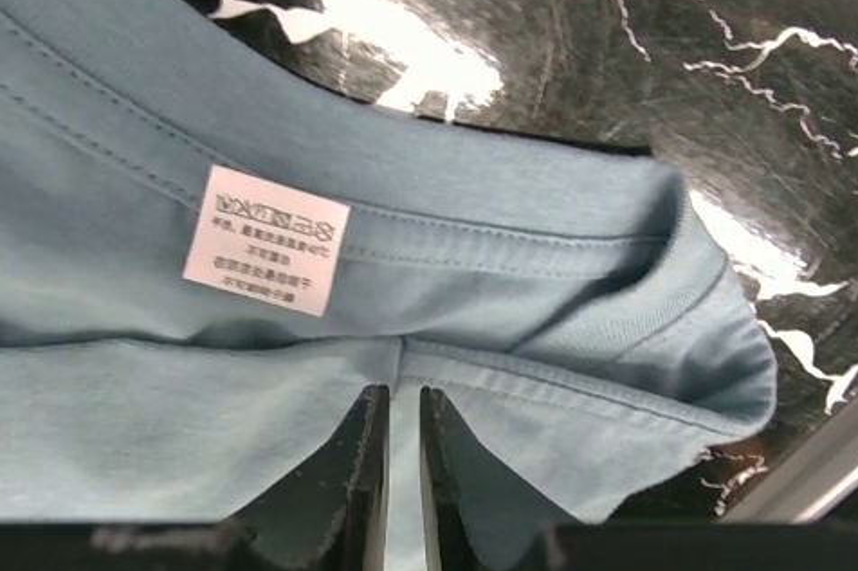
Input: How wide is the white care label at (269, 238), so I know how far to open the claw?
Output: 0.028 metres
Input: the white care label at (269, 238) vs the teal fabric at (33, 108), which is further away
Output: the white care label
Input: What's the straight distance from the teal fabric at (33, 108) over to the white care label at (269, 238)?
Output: 0.045 metres
